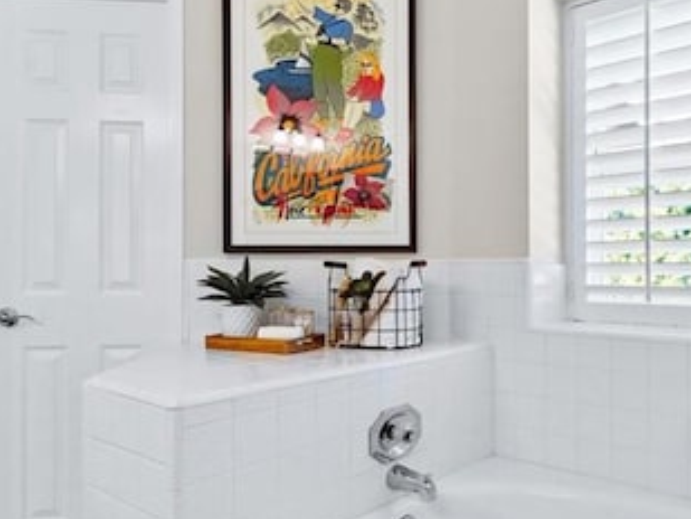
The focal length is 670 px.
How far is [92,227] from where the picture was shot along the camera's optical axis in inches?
95.1

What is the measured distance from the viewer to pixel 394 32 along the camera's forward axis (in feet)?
7.48

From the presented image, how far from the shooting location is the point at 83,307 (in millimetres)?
2408

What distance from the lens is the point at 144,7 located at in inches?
94.4

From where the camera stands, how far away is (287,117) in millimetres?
2269

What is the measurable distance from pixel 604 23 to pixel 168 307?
170 cm

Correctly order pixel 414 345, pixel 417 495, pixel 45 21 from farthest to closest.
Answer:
pixel 45 21 > pixel 414 345 > pixel 417 495

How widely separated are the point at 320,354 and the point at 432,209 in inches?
28.0

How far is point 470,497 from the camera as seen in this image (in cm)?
170

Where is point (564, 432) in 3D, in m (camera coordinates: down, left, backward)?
(0.50, -0.64, -1.87)

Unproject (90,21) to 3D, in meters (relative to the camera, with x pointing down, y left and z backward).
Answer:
(-0.79, 0.83, -2.41)

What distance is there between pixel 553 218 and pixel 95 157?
1549mm

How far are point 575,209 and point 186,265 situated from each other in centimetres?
129

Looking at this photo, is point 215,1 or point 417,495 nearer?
point 417,495

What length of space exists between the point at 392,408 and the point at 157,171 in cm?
121

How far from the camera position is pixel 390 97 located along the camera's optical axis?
2284mm

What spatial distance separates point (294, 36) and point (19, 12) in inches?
35.4

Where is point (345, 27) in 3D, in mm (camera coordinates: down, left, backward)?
(-769, -15, -2276)

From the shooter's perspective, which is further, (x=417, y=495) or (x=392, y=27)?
(x=392, y=27)

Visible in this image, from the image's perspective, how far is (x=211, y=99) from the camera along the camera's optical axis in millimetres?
2284

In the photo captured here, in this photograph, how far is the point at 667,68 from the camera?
6.28 feet

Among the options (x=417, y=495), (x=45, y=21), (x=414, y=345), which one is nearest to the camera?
(x=417, y=495)
